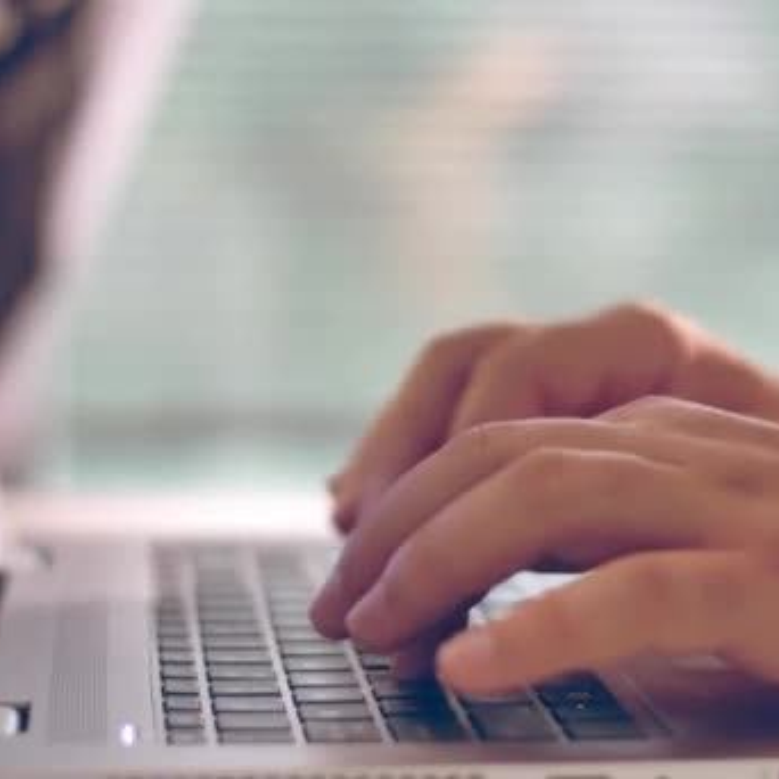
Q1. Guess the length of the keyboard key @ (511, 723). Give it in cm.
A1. around 1.8cm

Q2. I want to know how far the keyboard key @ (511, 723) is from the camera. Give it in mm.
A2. around 527mm

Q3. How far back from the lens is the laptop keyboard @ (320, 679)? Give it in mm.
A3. around 568mm

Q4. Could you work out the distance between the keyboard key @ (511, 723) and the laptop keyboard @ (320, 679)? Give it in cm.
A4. around 5.9cm

